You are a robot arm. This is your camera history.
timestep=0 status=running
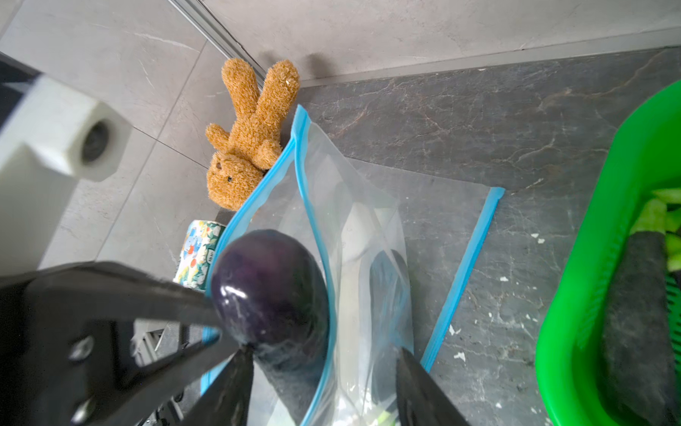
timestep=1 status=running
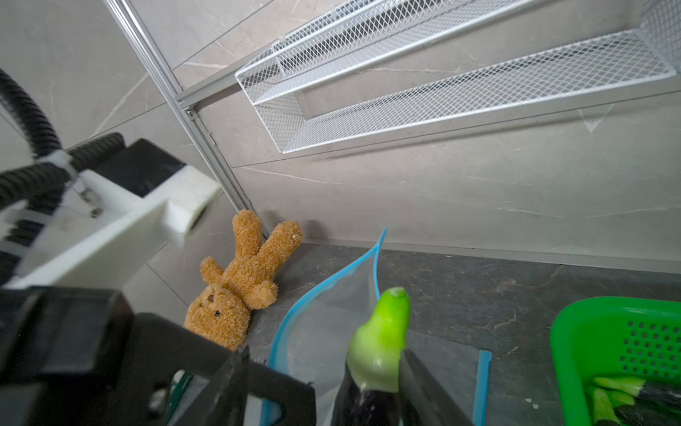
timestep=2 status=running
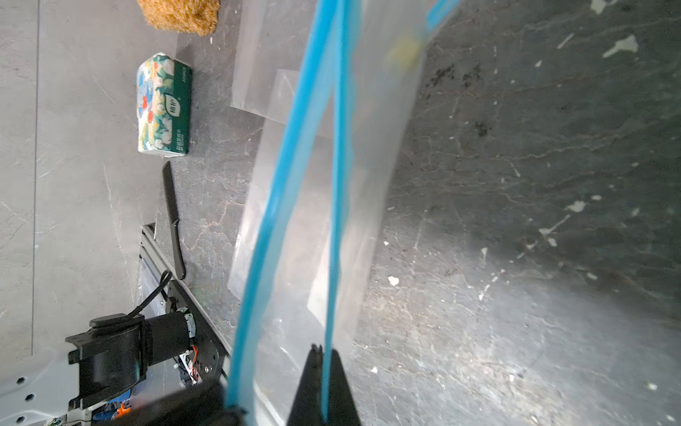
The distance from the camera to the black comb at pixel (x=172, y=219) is 45.3 cm.
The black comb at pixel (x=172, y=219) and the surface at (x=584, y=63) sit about 54.3 cm from each other.
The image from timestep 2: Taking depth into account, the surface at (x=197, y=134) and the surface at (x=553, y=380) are 47.9 cm apart.
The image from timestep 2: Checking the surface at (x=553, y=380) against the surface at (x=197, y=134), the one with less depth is the surface at (x=553, y=380).
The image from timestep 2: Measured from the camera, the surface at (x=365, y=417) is 6.3 cm away.
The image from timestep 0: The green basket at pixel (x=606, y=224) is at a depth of 18.4 cm.
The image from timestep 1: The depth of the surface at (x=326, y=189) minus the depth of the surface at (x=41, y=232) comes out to 51.4 cm.
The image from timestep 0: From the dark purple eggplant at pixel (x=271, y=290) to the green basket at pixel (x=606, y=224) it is 22.8 cm.
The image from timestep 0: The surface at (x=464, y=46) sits 40.5 cm from the camera.
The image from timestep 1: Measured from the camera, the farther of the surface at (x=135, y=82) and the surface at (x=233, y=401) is the surface at (x=135, y=82).
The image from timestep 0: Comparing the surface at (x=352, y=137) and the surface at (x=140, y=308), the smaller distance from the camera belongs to the surface at (x=140, y=308).
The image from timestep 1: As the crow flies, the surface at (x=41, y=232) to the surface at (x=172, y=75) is 65.0 cm.
